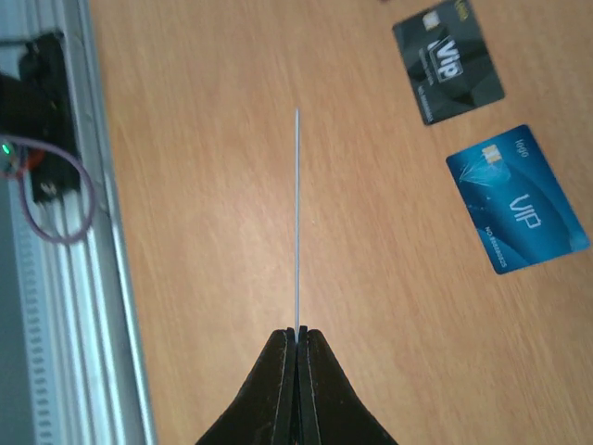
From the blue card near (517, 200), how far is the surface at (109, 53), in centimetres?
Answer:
42.7 cm
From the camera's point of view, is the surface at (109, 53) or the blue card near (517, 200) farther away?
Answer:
the surface at (109, 53)
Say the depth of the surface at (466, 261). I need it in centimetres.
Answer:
24.1 cm
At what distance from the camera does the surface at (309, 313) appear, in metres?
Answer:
0.282 m
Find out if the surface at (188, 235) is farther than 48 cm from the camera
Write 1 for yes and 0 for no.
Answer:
0
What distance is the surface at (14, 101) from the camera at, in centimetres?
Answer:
36.7 cm
